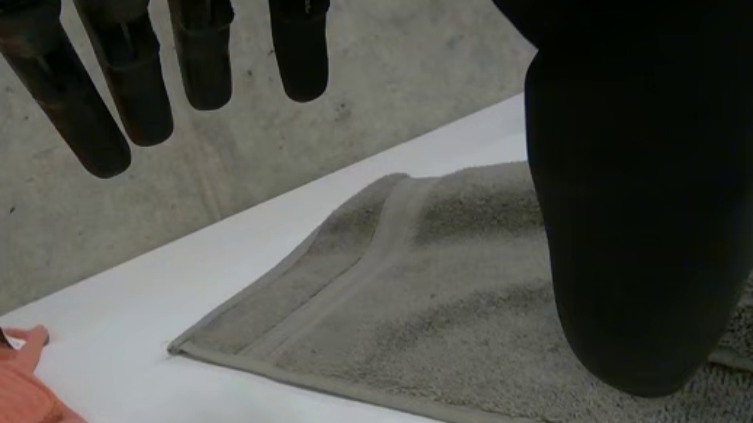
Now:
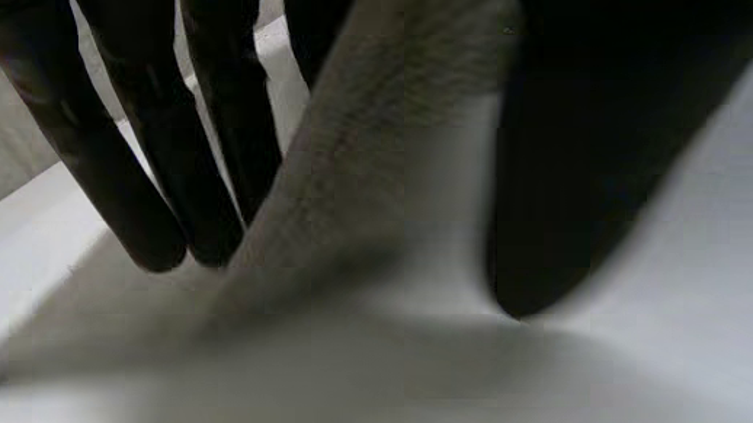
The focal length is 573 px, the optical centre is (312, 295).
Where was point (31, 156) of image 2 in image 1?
[216, 206]
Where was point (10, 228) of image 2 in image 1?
[197, 264]
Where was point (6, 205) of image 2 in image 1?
[192, 242]
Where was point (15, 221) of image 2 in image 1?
[200, 259]
